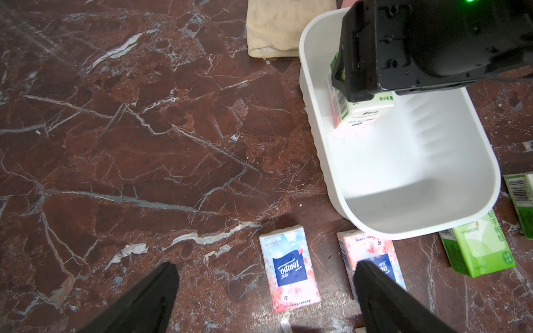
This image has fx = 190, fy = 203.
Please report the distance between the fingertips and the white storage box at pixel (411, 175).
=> roughly 24.8 cm
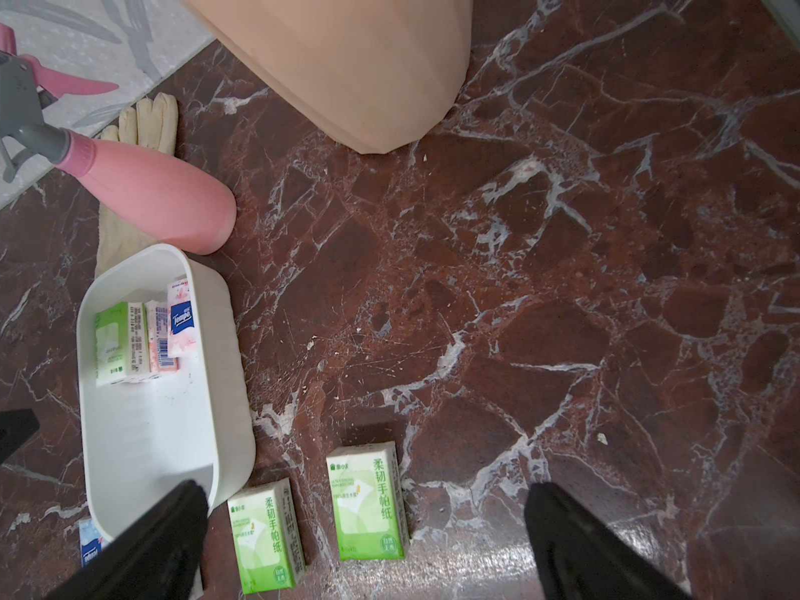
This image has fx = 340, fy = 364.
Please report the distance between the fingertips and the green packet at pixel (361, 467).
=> roughly 18.7 cm
